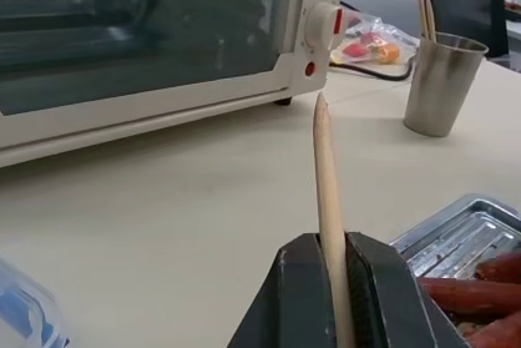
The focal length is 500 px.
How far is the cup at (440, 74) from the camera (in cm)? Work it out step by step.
True size ≈ 10.5 cm
Opposite edges: (415, 130), (459, 36)
Apparent size = √((459 - 415)² + (130 - 36)²) = 104 px
Depth = focal length × true size / apparent size = 500 × 10.5 / 104 = 50.5 cm
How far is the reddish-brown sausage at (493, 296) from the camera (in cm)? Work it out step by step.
True size ≈ 1.7 cm
Opposite edges: (492, 314), (494, 281)
Apparent size = √((494 - 492)² + (314 - 281)²) = 33 px
Depth = focal length × true size / apparent size = 500 × 1.7 / 33 = 25.8 cm
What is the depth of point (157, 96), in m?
0.36
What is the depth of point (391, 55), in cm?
70.5
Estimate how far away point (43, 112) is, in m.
0.31
